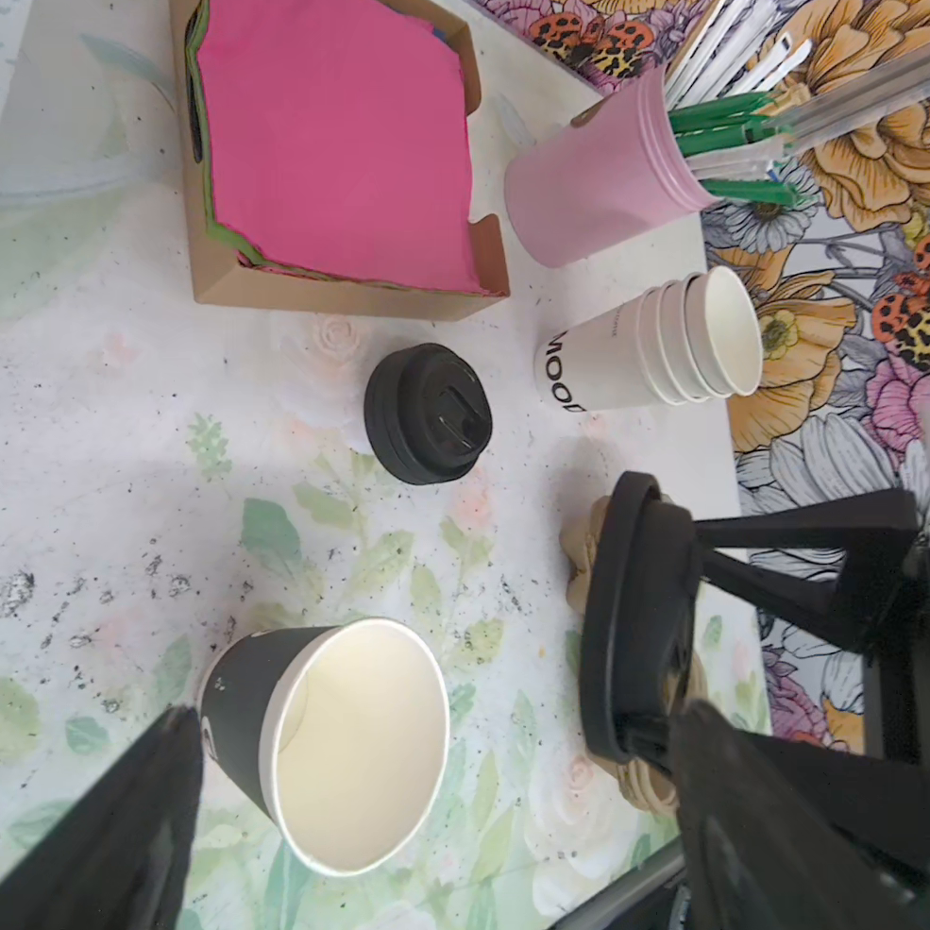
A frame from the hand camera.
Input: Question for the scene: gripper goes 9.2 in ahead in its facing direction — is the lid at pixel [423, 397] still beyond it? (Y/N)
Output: Y.
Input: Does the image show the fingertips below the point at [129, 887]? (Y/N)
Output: N.
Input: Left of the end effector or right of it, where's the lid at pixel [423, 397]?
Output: Hmm, left.
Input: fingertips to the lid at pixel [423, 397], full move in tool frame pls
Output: Move the gripper 1.4 cm left, 10.0 cm down and 29.5 cm forward.
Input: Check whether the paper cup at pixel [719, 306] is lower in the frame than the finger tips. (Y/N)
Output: N.
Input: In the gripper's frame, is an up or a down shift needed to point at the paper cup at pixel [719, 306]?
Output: It's down.
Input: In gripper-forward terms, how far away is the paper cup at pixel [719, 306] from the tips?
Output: 35.4 cm or so.
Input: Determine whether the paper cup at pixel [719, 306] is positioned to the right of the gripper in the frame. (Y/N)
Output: Y.
